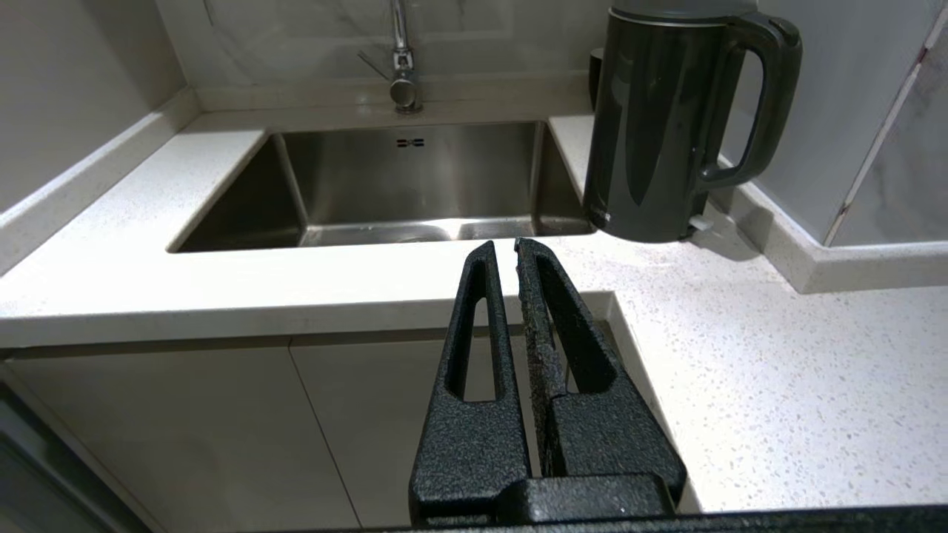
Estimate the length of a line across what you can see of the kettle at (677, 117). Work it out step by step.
Actual span ≈ 16.8 cm
Edge pixels: (596, 107), (782, 132)
Apparent span = √((782 - 596)² + (132 - 107)²) = 188 px
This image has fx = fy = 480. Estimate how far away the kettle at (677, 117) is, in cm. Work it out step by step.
Distance = focal length · actual span / apparent span = 480 · 16.8 / 188 = 42.9 cm
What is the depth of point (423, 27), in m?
0.803
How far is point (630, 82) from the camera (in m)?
0.433
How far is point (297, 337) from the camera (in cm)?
47.9
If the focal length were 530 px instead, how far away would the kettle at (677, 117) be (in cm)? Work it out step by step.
Distance = focal length · actual span / apparent span = 530 · 16.8 / 188 = 47.4 cm
